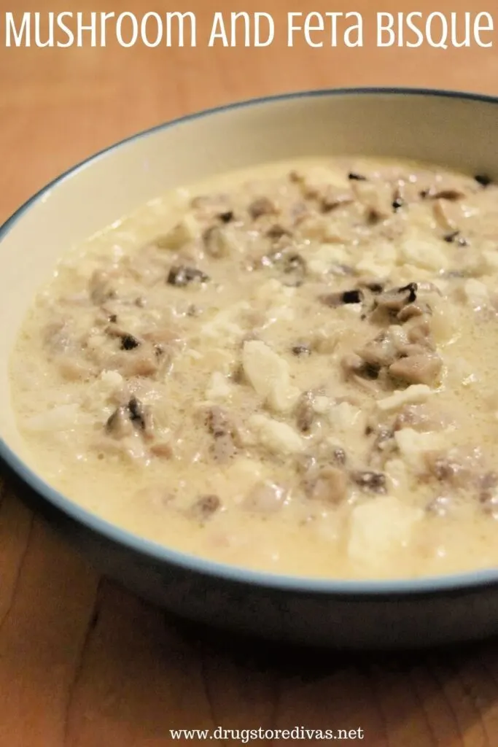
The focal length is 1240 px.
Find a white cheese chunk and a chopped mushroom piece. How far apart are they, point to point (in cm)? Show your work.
White cheese chunk: pixel (380, 529), depth ≈ 32.6 cm
Chopped mushroom piece: pixel (417, 368), depth ≈ 36.8 cm
Gap in the image plane ≈ 4.5 cm
Depth gap = 36.8 − 32.6 = 4.2 cm
Distance = √(gap in the image plane² + depth gap²) = √(4.5² + 4.2²) = 6.2 cm
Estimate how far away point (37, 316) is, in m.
0.42
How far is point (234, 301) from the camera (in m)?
0.42
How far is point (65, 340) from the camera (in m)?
0.41
